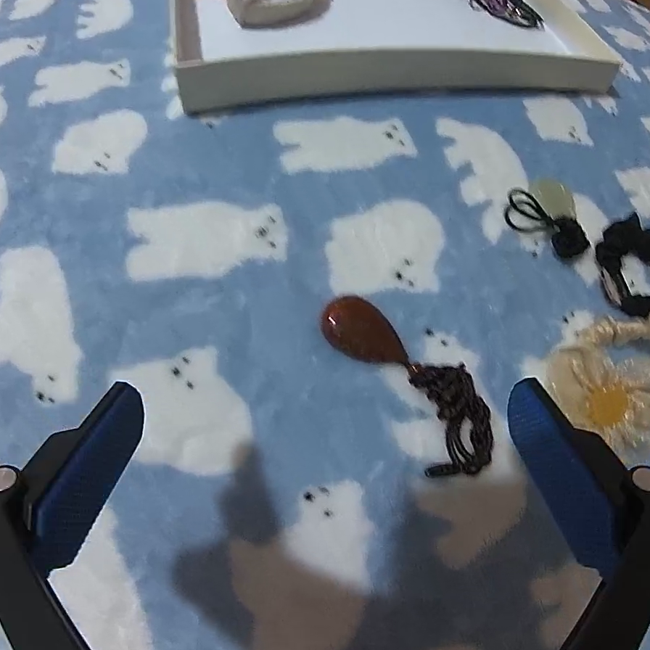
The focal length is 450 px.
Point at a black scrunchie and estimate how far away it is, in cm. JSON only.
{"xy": [623, 239], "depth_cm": 21.2}
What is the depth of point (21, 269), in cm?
18.3
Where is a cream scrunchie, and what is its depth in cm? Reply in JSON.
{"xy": [611, 399], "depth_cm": 15.6}
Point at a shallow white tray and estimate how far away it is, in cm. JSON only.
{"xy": [381, 32], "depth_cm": 29.7}
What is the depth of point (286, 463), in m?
0.158
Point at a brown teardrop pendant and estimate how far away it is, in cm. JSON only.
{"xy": [353, 326], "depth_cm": 18.1}
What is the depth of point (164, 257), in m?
0.195
